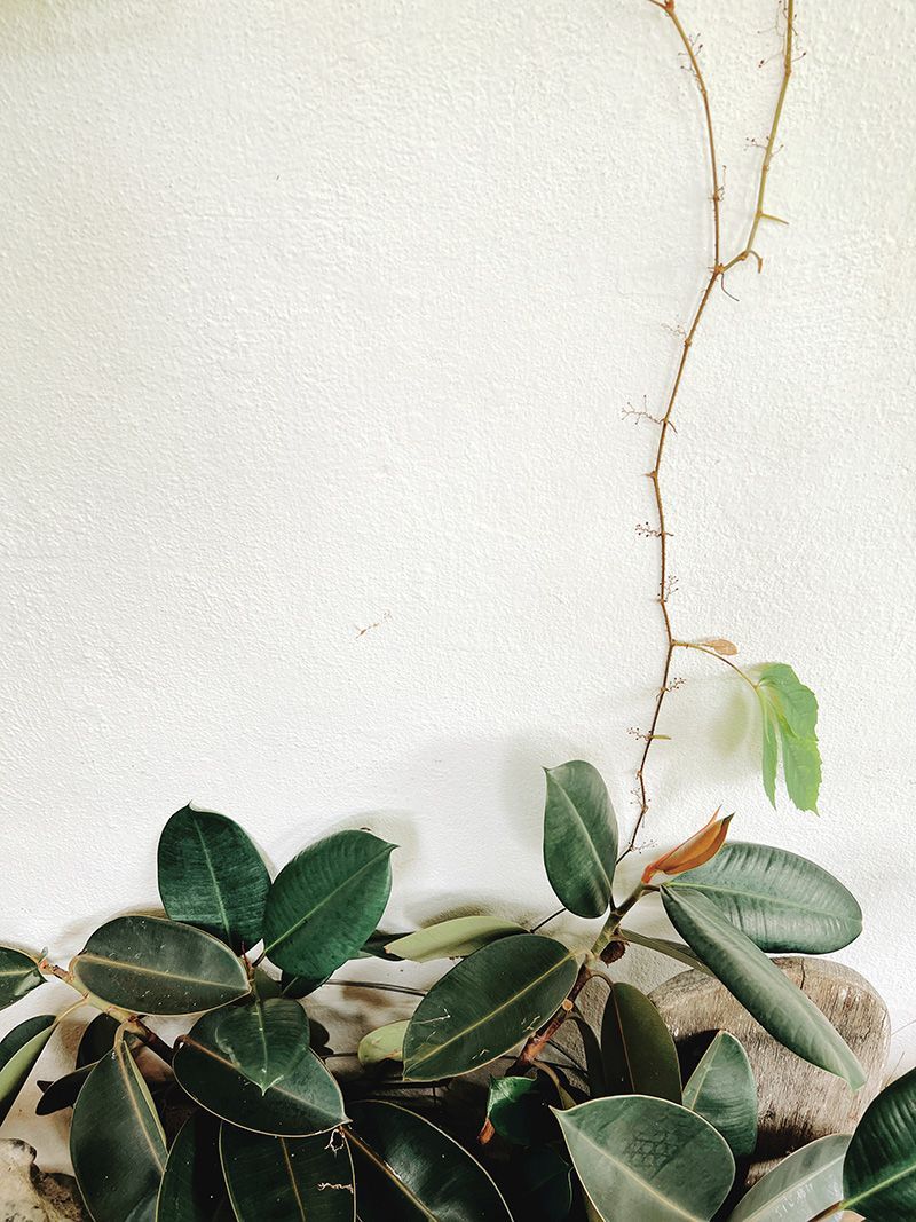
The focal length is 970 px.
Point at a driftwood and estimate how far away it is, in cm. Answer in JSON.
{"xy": [779, 1069], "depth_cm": 92.3}
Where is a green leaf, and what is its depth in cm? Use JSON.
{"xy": [760, 984], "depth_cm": 69.4}
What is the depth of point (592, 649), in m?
0.820
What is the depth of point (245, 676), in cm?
80.8
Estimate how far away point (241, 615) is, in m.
0.781
